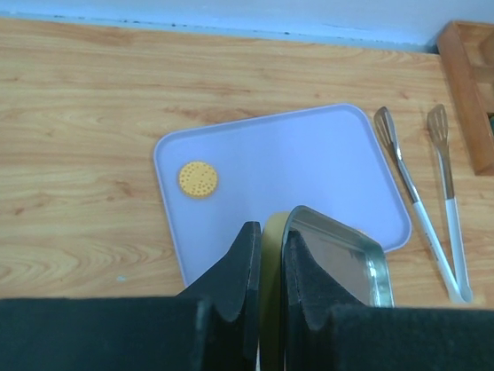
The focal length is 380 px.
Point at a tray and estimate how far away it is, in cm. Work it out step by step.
Location: (293, 158)
Edges: (166, 210), (390, 172)
Apparent size = √((390 − 166)² + (210 − 172)²) = 227 px
Real size ≈ 31.1 cm
Depth = focal length × real size / apparent size = 380 × 31.1 / 227 = 52.1 cm
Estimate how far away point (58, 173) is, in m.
0.447
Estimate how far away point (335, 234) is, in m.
0.223
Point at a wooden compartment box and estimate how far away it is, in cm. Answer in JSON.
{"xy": [486, 51], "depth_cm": 67.3}
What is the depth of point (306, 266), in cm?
10.1
